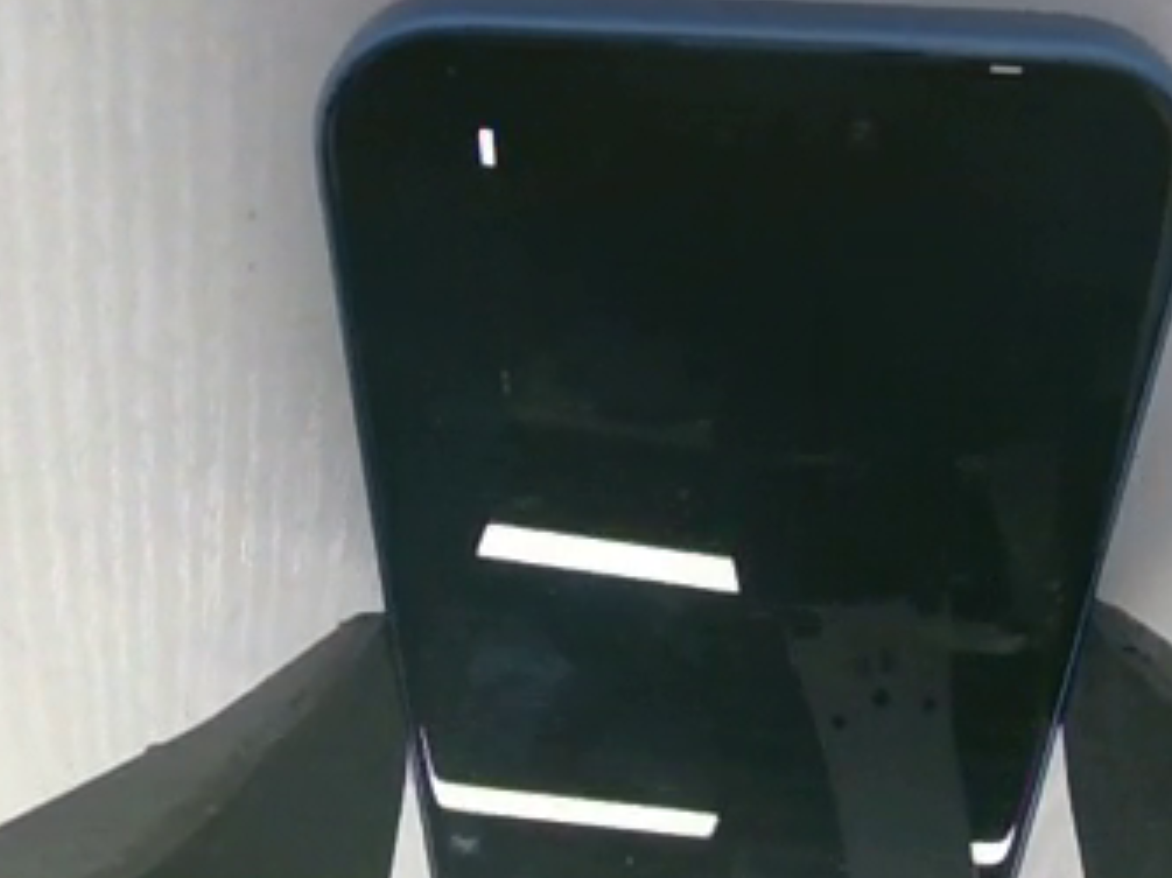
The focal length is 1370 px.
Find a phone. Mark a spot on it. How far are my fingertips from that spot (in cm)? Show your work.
Where the fingertips would meet: at (736, 635), depth ~ 14.9 cm
Phone: at (757, 306), depth ~ 11.7 cm
Ahead = object depth - fingertip depth = 11.7 - 14.9 = -3.2 cm
Right of the fingertips ~ 0.2 cm
Down from the fingertips ~ -3.2 cm
Total distance = sqrt(ahead**2 + right**2 + down**2) = sqrt((-3.2)**2 + 0.2**2 + (-3.2)**2) = 4.5 cm
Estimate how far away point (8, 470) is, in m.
0.146
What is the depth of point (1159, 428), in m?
0.133
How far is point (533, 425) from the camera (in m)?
0.124
